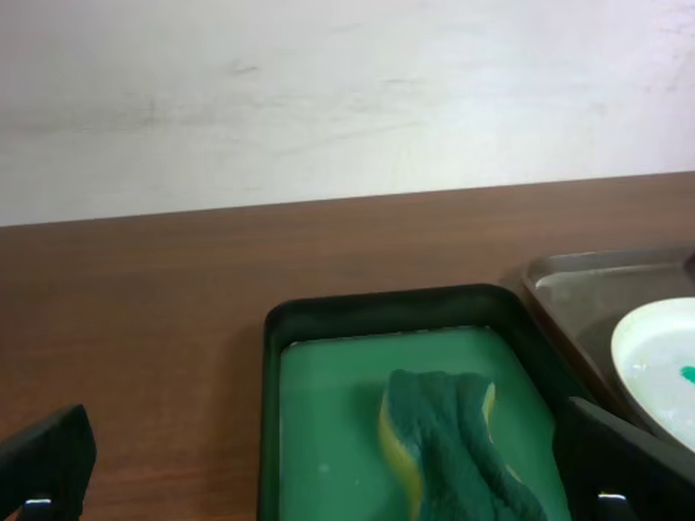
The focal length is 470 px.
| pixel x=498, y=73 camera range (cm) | 58.0 |
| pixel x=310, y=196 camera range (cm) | 62.2 |
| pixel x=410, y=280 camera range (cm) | 45.4 |
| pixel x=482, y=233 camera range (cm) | 52.8 |
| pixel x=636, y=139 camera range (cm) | 64.2 |
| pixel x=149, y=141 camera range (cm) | 56.0 |
